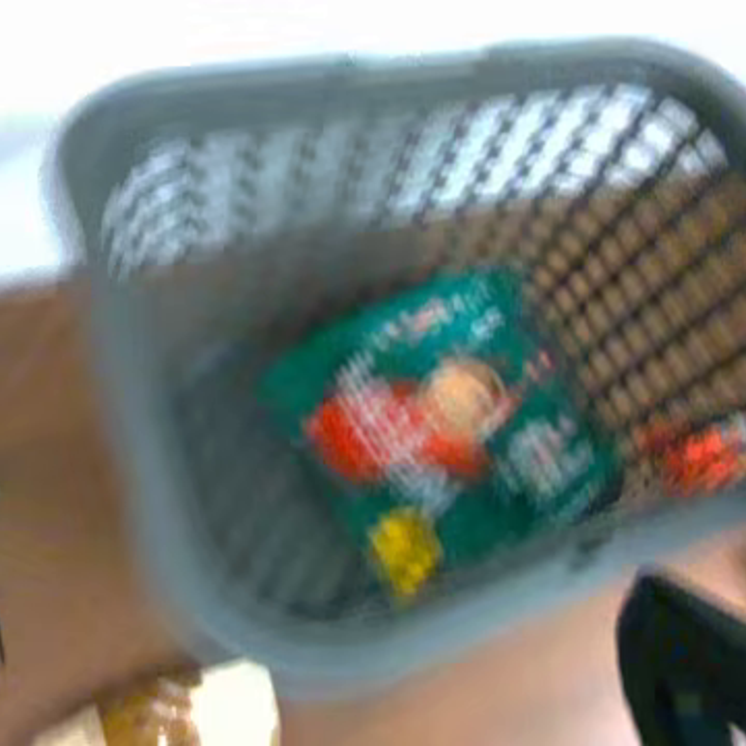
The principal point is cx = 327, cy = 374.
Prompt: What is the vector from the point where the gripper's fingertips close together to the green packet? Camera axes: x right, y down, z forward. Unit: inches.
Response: (2.8, -0.7, 17.2)

